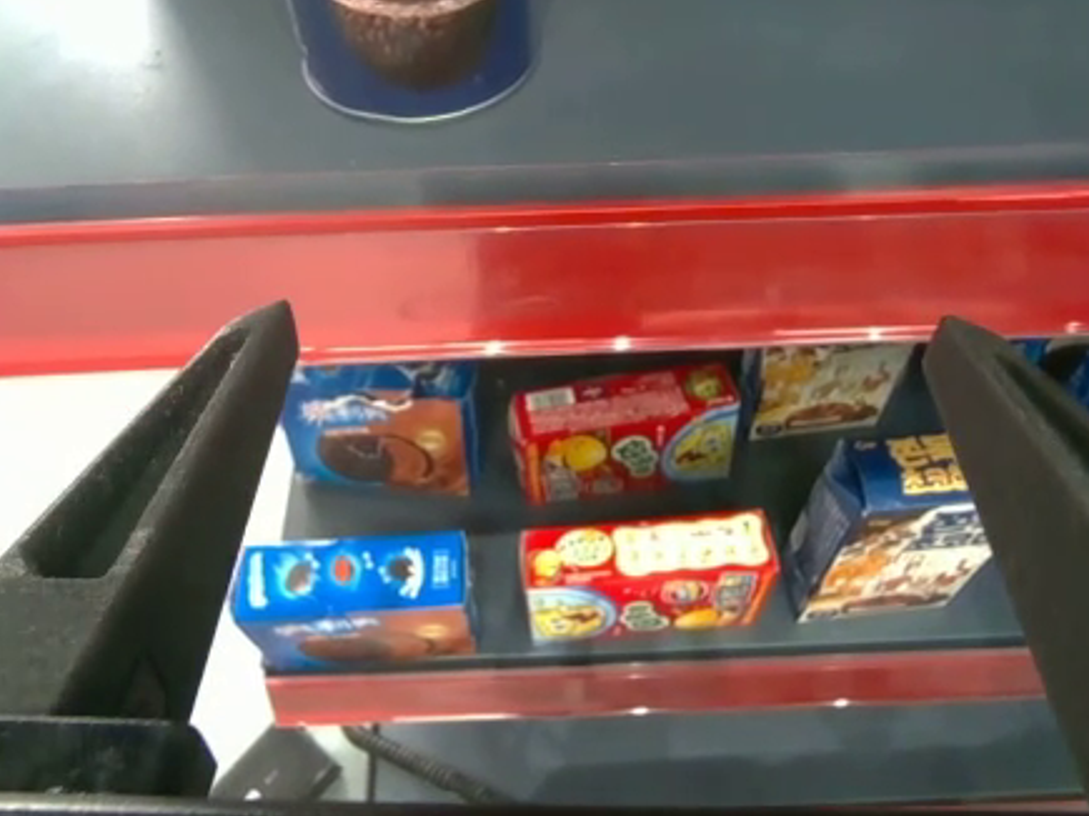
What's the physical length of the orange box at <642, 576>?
15.0cm
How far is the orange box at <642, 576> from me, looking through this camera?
48.5cm
